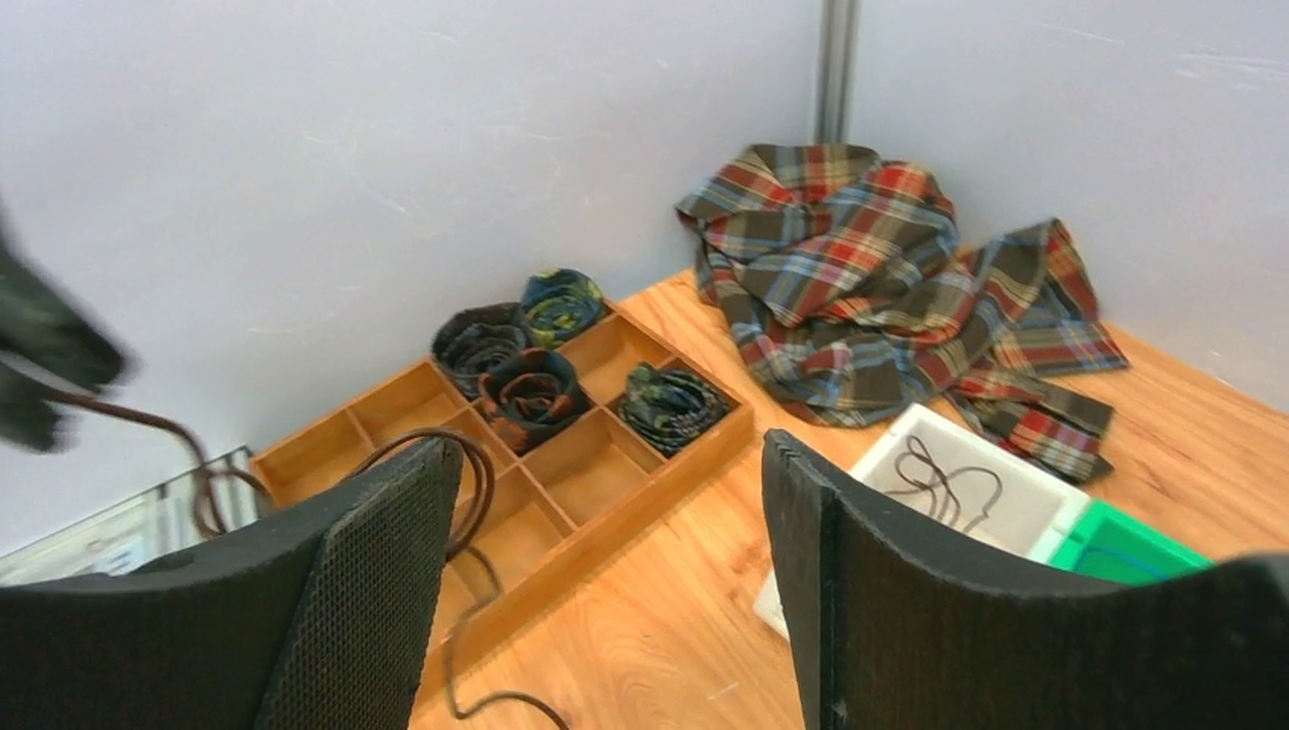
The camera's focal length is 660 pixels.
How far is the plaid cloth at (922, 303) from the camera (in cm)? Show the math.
Actual size ≈ 40.1 cm
Edges: (698, 251), (1119, 350)
Apparent size = √((1119 − 698)² + (350 − 251)²) = 432 px
Distance = focal length × actual size ÷ apparent size = 660 × 40.1 ÷ 432 = 61.3 cm
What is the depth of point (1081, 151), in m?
0.557
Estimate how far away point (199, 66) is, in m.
0.448
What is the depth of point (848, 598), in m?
0.090
